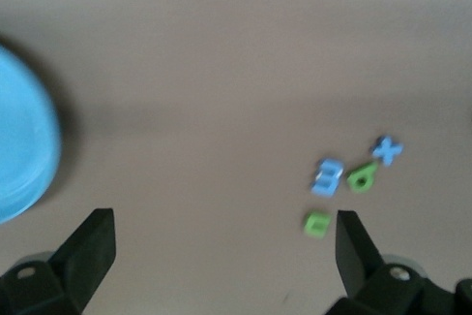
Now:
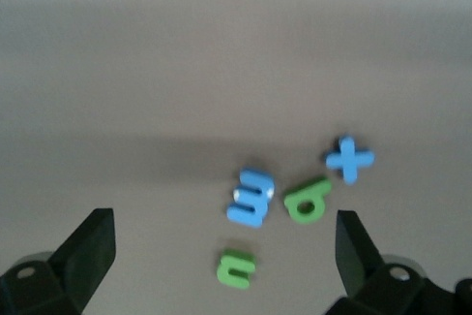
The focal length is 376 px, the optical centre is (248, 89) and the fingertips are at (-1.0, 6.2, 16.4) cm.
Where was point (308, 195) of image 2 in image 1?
[362, 173]
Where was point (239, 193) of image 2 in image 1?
[320, 175]
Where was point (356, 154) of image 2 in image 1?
[391, 147]
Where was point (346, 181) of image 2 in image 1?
[385, 164]
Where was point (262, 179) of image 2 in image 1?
[335, 165]
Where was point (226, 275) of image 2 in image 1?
[310, 228]
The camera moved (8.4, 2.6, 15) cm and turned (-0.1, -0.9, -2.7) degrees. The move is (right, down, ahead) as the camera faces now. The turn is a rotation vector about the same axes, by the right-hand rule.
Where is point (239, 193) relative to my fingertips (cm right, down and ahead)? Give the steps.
Same point in image 1: (320, 175)
Lens distortion: small
With the camera's turn undone = (320, 175) rotated by (0.1, 0.9, 2.7) degrees = (322, 178)
Disparity in x = 322 − 239 = 83 px
Pixels from centre = 322 − 248 = 74 px
Depth = (focal length × move right − pixels from centre × move ahead) ÷ disparity = (376 × 8.4 − 74 × 15) ÷ 83 = (3158.4 − 1110) ÷ 83 = 2048.4 ÷ 83 = 24.7 cm
Right of the camera = (x − centre x) × depth ÷ focal length = (239 − 248) × 24.7 ÷ 376 = -0.6 cm
Down from the camera = (y − centre y) × depth ÷ focal length = (193 − 89) × 24.7 ÷ 376 = 6.8 cm
From the fingertips = (right, down, depth) − fingertips = (-0.6, 6.8, 24.7) − (-1.0, 6.2, 16.4) = (0.4, 0.6, 8.3) cm
Between the fingers? no
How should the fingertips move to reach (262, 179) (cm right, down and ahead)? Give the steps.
Same point in image 1: (335, 165)
Lens distortion: small
With the camera's turn undone = (335, 165) rotated by (0.1, 0.9, 2.7) degrees = (338, 169)
Disparity in x = 338 − 262 = 76 px
Pixels from centre = 338 − 248 = 90 px
Depth = (focal length × move right − pixels from centre × move ahead) ÷ disparity = (376 × 8.4 − 90 × 15) ÷ 76 = (3158.4 − 1350) ÷ 76 = 1808.4 ÷ 76 = 23.8 cm
Right of the camera = (x − centre x) × depth ÷ focal length = (262 − 248) × 23.8 ÷ 376 = 0.9 cm
Down from the camera = (y − centre y) × depth ÷ focal length = (179 − 89) × 23.8 ÷ 376 = 5.7 cm
From the fingertips = (right, down, depth) − fingertips = (0.9, 5.7, 23.8) − (-1.0, 6.2, 16.4) = (1.9, -0.5, 7.4) cm
Between the fingers? no
